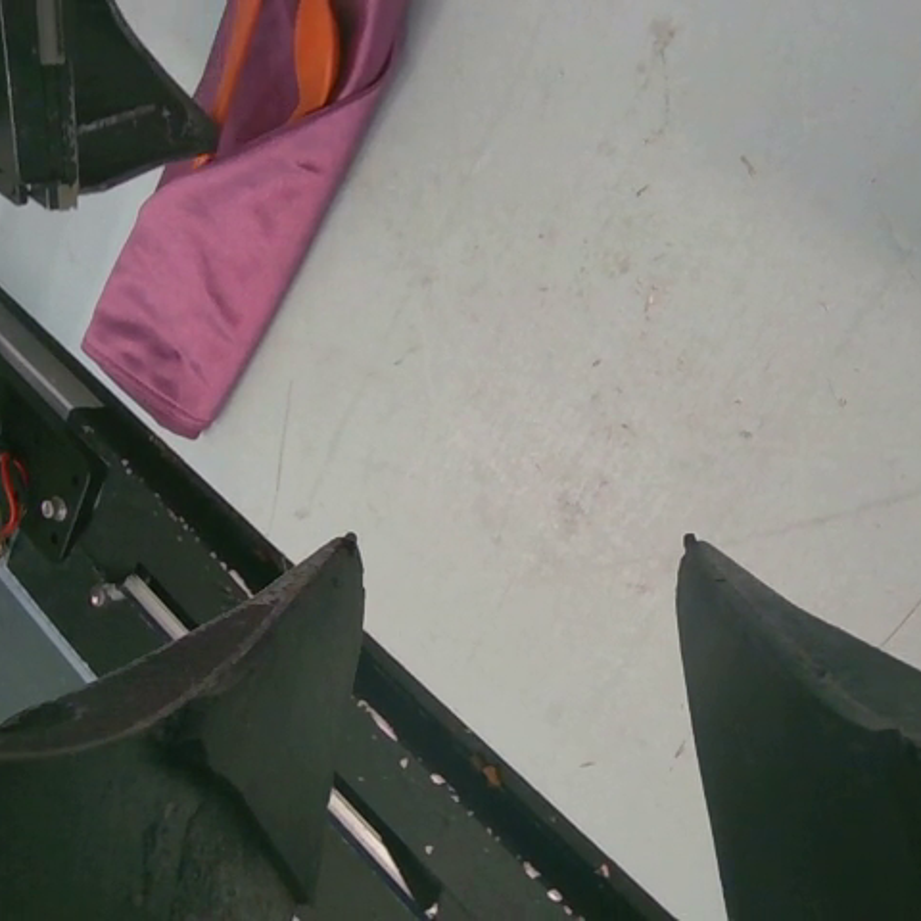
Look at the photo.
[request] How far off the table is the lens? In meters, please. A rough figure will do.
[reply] It's 0.28 meters up.
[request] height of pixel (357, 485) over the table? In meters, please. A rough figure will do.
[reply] Its height is 0.00 meters.
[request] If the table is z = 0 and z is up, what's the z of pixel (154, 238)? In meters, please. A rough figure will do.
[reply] Its height is 0.02 meters.
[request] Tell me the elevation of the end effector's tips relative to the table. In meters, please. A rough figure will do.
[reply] The drop is 0.16 meters.
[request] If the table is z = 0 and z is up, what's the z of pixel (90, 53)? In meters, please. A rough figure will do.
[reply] Its height is 0.10 meters.
